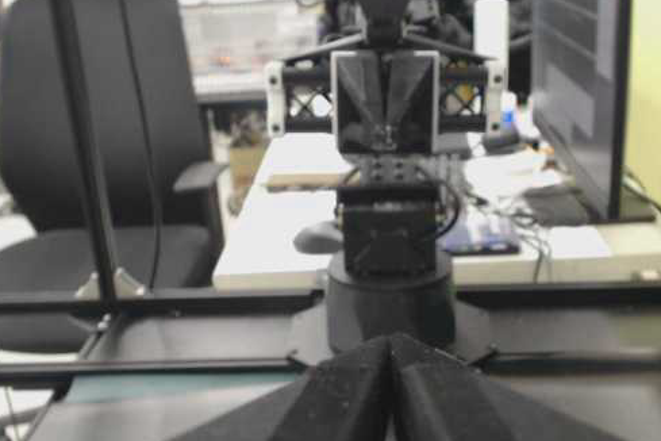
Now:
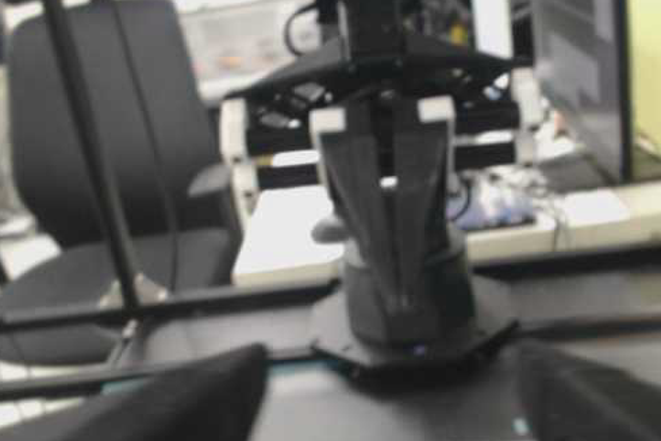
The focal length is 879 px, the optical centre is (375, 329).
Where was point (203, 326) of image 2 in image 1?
[179, 327]
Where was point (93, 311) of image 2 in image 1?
[70, 301]
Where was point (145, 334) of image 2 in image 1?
[119, 329]
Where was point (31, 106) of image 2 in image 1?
[21, 84]
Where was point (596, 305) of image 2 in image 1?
[575, 341]
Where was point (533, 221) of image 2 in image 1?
[516, 250]
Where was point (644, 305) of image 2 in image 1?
[621, 345]
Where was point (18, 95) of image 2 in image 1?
[9, 72]
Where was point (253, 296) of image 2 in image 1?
[233, 301]
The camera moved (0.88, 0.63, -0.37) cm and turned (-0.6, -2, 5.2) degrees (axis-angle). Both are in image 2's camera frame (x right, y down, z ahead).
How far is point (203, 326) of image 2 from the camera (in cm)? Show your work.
Same point in image 1: (179, 327)
Lens distortion: small
With the camera's turn undone = (179, 327) rotated by (0.6, 2, -5.2) degrees = (211, 334)
Disparity in x = 211 - 203 = 8 px, too small to triangulate
Depth ~ 88.2 cm
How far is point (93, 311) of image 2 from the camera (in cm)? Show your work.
Same point in image 1: (70, 301)
Lens distortion: small
With the camera's turn undone = (70, 301) rotated by (0.6, 2, -5.2) degrees = (102, 318)
Disparity in x = 102 - 93 = 9 px, too small to triangulate
Depth ~ 94.0 cm
